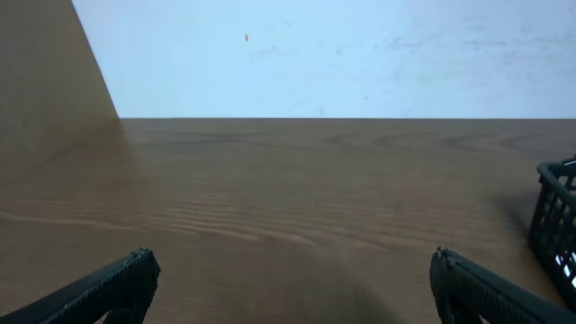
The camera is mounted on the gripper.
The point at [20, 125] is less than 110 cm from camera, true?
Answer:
yes
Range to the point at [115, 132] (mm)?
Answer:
roughly 632 mm
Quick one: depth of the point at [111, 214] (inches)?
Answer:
roughly 15.4 in
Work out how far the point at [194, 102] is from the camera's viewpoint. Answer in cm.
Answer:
roughly 64.9 cm
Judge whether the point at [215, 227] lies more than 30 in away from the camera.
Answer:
no
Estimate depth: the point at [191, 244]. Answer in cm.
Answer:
roughly 33.7 cm
